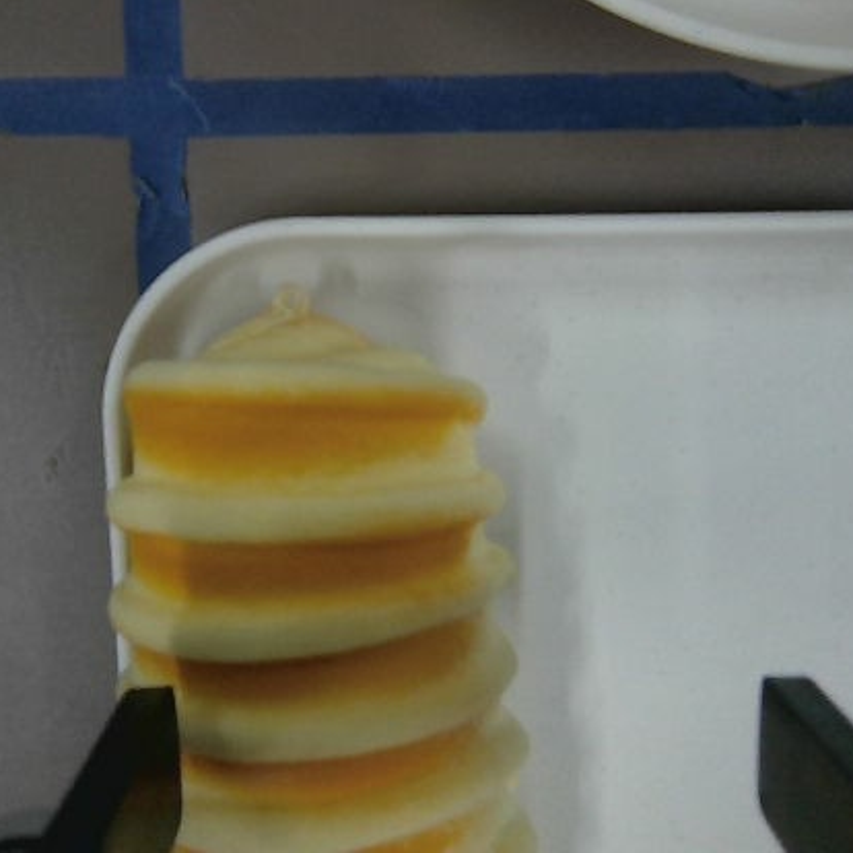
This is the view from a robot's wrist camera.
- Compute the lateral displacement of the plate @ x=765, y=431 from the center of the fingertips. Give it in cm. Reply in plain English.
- In the left-right direction, the plate @ x=765, y=431 is displaced from the claw by 5.8 centimeters to the right.
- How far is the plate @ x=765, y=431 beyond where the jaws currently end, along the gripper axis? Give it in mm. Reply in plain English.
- To be level with the plate @ x=765, y=431, the gripper must still advance 25 millimeters.
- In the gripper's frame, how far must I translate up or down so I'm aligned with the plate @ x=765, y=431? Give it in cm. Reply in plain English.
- The TCP, moving up or down in the gripper's frame to center on the plate @ x=765, y=431, needs to go 4.1 centimeters up.
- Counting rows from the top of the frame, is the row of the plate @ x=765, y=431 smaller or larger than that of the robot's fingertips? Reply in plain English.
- The row number is smaller for the plate @ x=765, y=431.
